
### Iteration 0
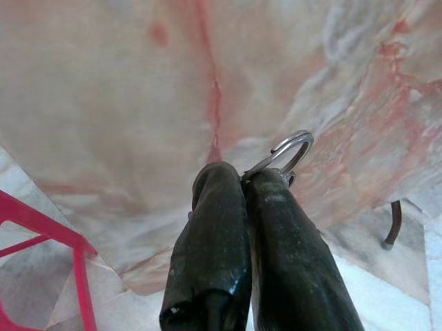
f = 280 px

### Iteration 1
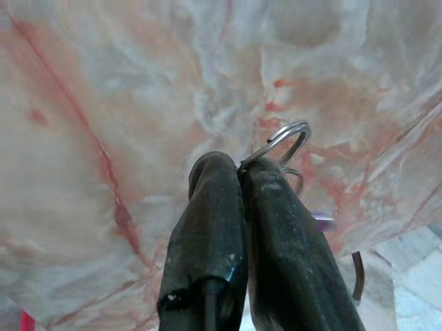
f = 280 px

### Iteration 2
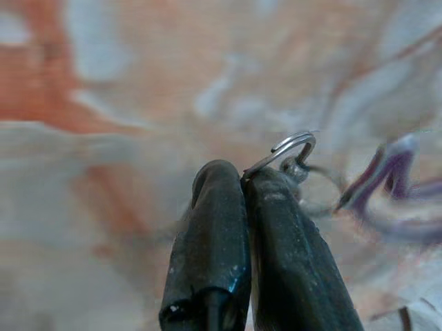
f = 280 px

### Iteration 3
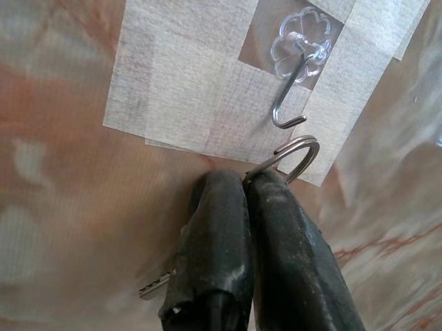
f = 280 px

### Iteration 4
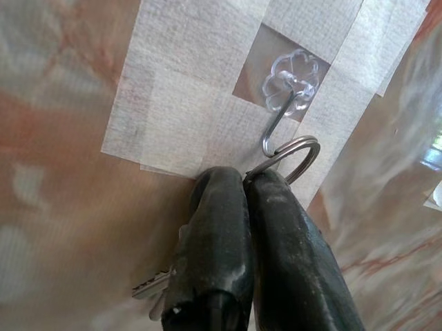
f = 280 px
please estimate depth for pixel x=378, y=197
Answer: I'd say 6.7 in.
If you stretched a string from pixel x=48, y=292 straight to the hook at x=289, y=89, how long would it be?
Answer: That's roughly 4.5 in.
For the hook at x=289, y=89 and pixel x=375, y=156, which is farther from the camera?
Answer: I think pixel x=375, y=156.
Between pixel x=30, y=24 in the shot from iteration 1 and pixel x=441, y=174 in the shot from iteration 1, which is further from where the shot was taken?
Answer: Pixel x=441, y=174 in the shot from iteration 1 sits farther back.
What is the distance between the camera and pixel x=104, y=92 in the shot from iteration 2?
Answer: 4.3 in.
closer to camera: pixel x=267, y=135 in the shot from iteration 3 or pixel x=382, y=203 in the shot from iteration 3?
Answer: It looks like pixel x=267, y=135 in the shot from iteration 3 is nearer.
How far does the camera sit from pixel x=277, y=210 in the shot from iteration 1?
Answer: It's 2.5 in away.
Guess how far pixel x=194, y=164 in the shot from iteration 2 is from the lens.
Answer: It's 5.9 in away.
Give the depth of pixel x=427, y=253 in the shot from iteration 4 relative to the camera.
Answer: 10.6 in, roughly.
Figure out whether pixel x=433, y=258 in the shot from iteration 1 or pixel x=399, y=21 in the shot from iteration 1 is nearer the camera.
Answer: Closer: pixel x=399, y=21 in the shot from iteration 1
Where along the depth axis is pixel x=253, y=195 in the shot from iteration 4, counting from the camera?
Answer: Around 3.7 in.
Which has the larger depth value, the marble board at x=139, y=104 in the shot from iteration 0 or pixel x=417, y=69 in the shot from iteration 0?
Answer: I'd go with pixel x=417, y=69 in the shot from iteration 0.
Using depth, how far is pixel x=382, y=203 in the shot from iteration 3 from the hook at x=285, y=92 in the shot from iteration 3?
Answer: Roughly 4.7 in in a straight line.
